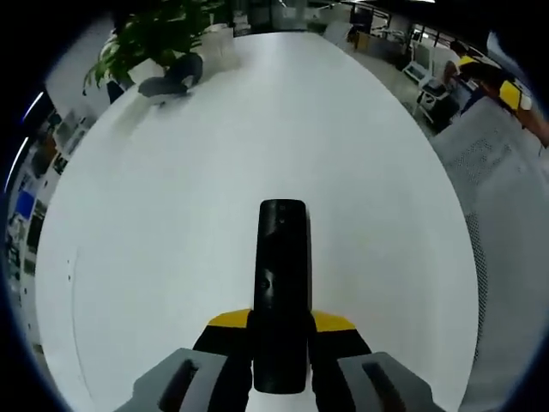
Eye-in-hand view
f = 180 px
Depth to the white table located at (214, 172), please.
17.7cm
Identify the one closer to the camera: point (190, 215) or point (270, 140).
point (190, 215)
